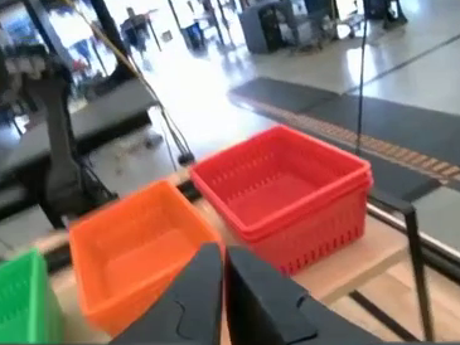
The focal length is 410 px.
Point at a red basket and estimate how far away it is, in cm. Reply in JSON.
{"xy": [284, 184], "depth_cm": 44.4}
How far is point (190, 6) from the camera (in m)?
4.666
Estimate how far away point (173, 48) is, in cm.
478.7
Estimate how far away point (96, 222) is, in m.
0.424
